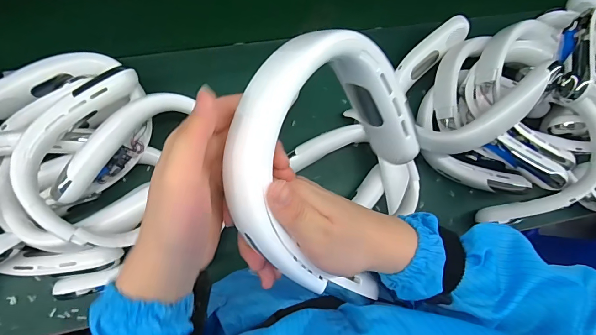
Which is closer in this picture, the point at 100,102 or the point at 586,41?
the point at 100,102

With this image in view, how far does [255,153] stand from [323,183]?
1.257 feet

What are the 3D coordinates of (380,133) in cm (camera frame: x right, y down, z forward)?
(8.1, -3.3, 35.6)

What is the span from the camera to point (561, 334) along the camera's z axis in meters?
0.26

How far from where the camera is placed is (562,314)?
0.861 feet

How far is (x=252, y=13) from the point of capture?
2.309 ft

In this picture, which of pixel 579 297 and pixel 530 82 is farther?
pixel 530 82

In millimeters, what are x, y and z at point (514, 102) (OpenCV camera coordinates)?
(285, -85, 479)

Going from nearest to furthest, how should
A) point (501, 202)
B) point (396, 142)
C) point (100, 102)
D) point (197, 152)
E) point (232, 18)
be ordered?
point (197, 152)
point (396, 142)
point (100, 102)
point (501, 202)
point (232, 18)

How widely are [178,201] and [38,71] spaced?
446mm

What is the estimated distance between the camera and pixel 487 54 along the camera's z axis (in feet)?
1.79

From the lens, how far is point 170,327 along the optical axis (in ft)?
0.74

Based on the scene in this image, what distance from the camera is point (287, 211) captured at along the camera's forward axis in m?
0.22

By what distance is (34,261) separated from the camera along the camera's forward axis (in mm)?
478

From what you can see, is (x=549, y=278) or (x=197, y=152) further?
(x=549, y=278)

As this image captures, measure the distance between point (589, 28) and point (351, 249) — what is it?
51.3 cm

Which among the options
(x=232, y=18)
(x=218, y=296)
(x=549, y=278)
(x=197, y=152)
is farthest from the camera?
(x=232, y=18)

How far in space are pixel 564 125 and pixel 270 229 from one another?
1.854 ft

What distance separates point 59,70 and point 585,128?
2.586 feet

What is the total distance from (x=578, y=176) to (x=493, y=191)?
129mm

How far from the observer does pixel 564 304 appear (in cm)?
26.3

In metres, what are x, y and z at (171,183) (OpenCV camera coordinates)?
(-0.071, 0.009, 0.203)

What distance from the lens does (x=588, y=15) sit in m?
0.52
